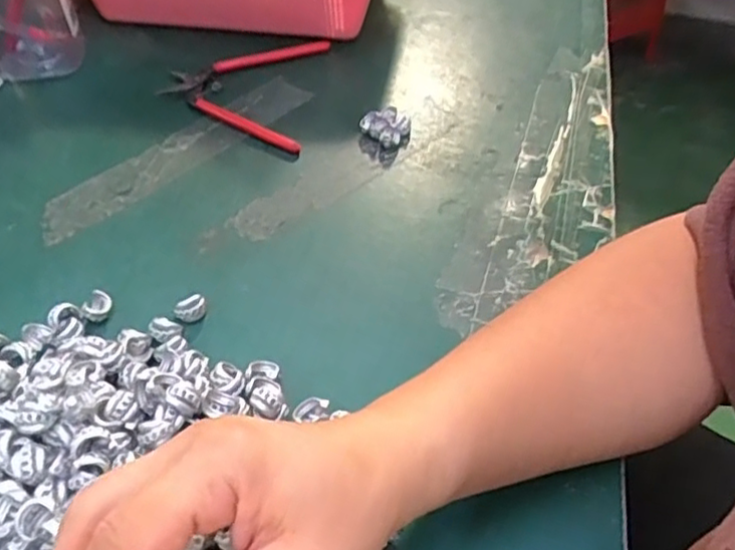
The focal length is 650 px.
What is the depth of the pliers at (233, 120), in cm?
52.2
